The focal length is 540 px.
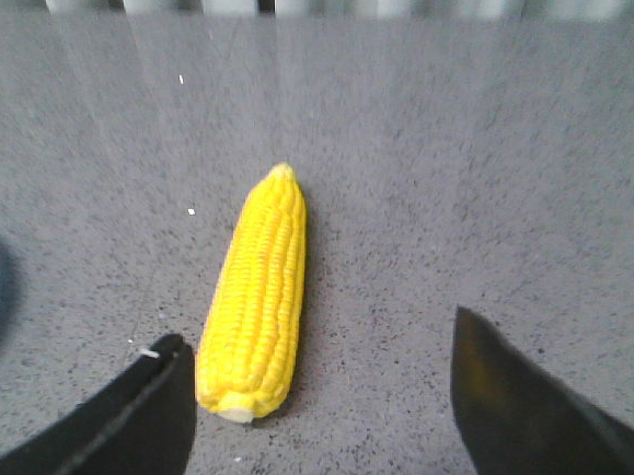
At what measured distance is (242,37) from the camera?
0.56 metres

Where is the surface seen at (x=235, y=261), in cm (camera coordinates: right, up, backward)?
(-4.6, -1.3, -30.5)

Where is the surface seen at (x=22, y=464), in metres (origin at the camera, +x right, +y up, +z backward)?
(-0.037, -0.029, -0.070)

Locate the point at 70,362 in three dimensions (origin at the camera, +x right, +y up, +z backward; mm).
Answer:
(-140, -71, -311)

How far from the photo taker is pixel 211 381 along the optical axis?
260mm

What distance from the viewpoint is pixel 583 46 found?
54.2cm

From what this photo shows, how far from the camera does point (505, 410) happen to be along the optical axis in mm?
91

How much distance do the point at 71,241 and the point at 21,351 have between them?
0.09 m

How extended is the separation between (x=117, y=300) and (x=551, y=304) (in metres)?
0.27

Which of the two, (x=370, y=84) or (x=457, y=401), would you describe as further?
(x=370, y=84)

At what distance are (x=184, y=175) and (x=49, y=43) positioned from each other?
26.8 cm

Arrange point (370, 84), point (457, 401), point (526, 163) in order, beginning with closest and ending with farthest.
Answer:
point (457, 401) < point (526, 163) < point (370, 84)

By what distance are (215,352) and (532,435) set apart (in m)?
0.20

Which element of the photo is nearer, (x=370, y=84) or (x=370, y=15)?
(x=370, y=84)

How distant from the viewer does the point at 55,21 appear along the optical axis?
58.6 cm

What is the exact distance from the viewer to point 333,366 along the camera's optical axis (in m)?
0.31

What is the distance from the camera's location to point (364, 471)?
10.69 inches

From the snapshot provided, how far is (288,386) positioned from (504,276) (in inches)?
6.42

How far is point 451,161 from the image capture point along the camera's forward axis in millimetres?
427

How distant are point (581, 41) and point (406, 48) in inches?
7.10

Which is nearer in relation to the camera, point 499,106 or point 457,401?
point 457,401

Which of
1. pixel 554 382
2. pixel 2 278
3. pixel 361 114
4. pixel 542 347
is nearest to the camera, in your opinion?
pixel 554 382

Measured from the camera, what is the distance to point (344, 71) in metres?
0.52
